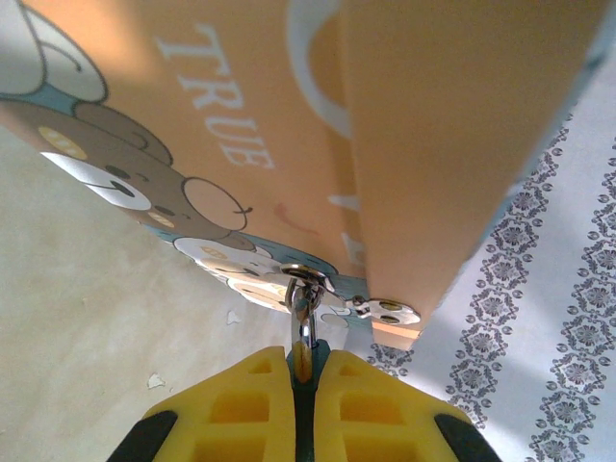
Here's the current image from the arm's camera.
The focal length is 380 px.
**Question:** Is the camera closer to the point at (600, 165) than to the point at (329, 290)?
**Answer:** no

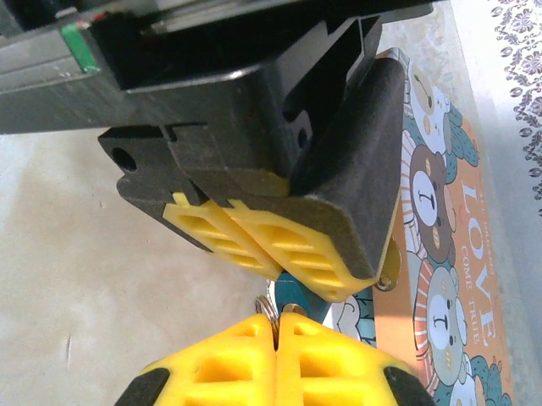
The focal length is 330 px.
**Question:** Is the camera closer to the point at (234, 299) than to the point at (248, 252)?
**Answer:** no

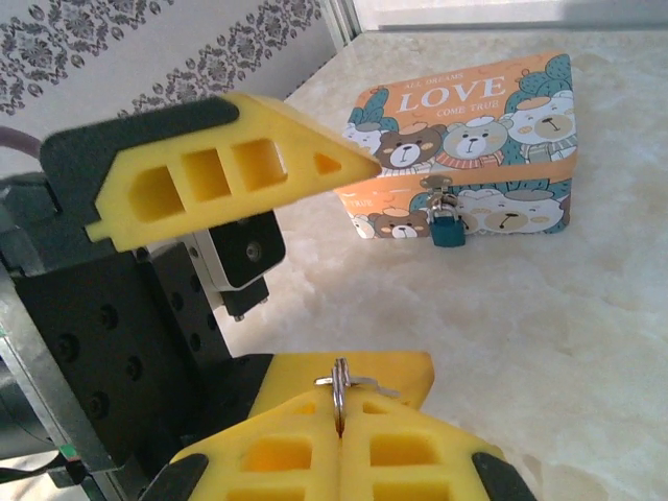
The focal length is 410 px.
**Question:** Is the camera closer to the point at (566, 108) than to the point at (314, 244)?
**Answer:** yes

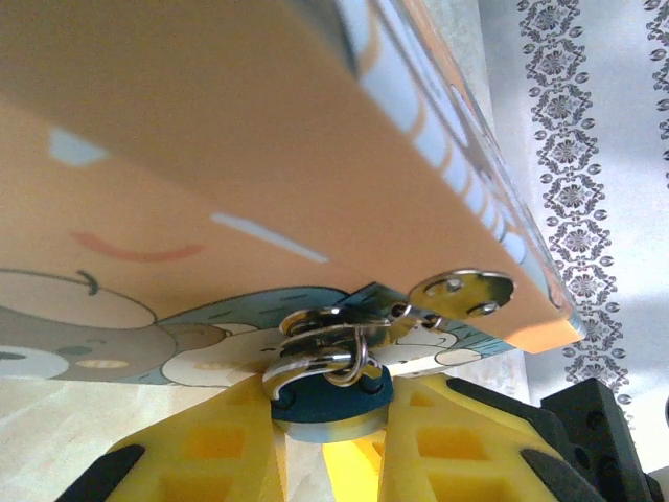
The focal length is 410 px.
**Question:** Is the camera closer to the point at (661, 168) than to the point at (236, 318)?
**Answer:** no

